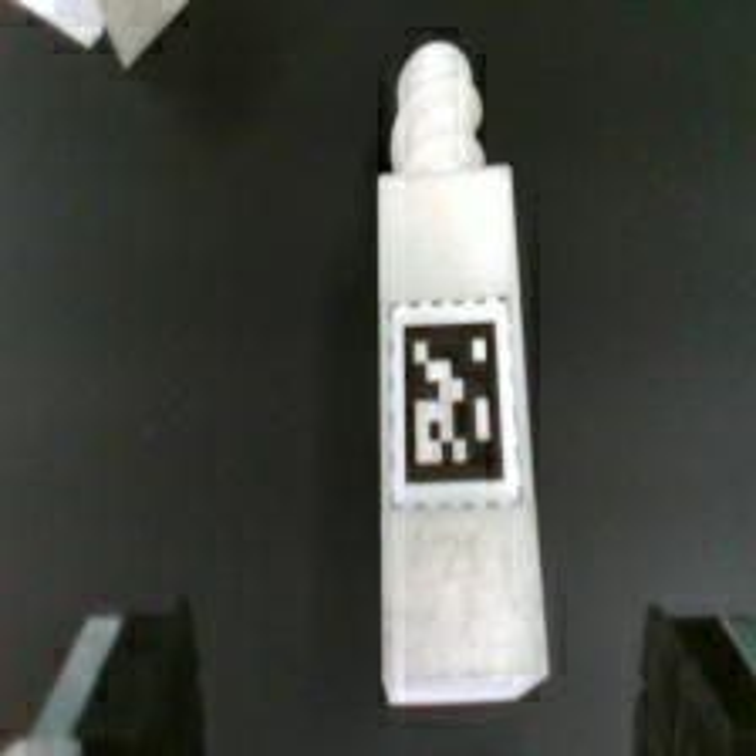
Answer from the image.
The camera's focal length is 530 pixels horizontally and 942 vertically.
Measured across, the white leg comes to 1 inch.
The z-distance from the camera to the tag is 4 inches.
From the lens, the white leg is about 5 inches away.
